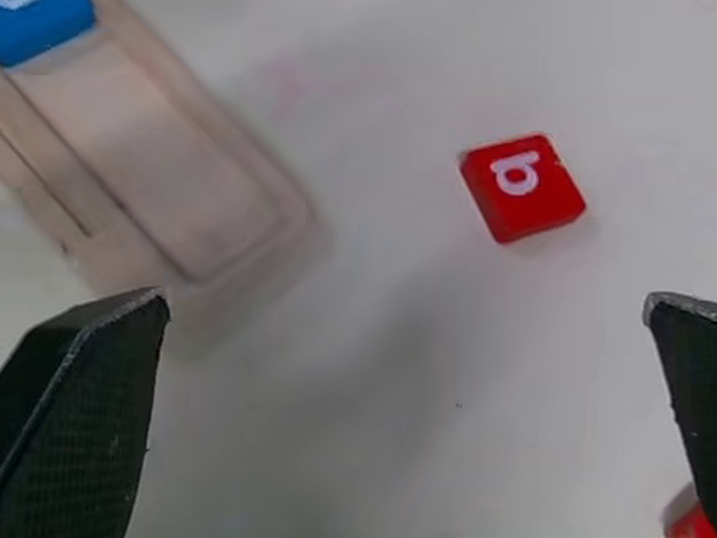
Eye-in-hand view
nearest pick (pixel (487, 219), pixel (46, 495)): Pixel (46, 495)
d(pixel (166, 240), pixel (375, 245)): 61 mm
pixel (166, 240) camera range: 184 mm
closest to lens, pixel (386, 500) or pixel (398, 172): Pixel (386, 500)
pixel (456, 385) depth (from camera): 192 mm
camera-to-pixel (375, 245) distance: 206 mm
